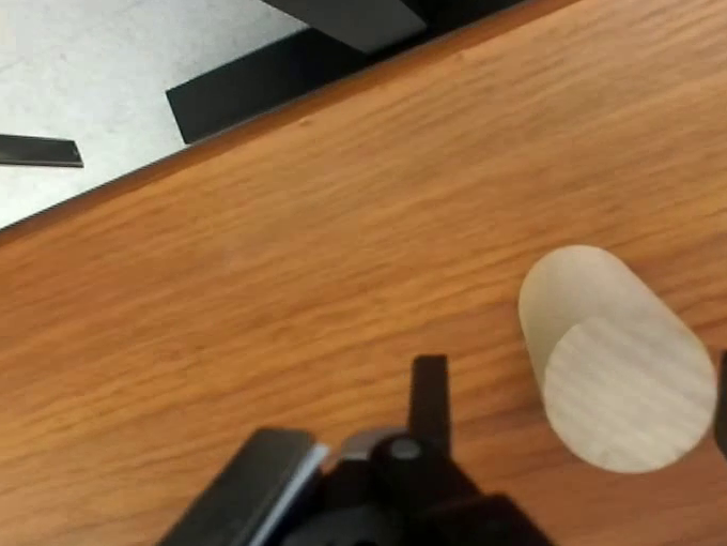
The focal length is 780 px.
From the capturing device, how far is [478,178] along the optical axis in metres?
0.21

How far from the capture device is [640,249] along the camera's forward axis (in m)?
0.20

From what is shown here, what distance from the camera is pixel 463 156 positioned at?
8.14 inches

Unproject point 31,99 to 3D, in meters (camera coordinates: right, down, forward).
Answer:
(-0.433, -0.228, 1.115)

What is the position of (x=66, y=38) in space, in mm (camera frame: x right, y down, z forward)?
(-377, -301, 1087)

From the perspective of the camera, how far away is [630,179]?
0.20 meters

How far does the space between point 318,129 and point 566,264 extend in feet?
0.25

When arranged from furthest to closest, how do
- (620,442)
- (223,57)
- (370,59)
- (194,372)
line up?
(223,57)
(370,59)
(194,372)
(620,442)

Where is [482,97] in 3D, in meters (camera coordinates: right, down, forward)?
(0.031, -0.045, 0.204)

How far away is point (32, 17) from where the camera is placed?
1.10 metres

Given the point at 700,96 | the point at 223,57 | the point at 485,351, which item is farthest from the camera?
the point at 223,57

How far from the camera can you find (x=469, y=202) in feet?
0.68

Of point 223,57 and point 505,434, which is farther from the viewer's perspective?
point 223,57

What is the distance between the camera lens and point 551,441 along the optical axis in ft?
0.68

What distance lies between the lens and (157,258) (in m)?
0.23

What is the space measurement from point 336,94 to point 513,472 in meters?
0.11

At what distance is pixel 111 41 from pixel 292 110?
3.056 feet

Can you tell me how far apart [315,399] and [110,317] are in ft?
0.22

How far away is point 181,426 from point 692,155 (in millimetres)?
162

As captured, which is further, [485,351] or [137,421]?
[137,421]

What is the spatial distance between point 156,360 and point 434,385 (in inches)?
4.43

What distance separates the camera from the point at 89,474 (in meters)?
0.25

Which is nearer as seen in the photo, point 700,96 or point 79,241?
point 700,96
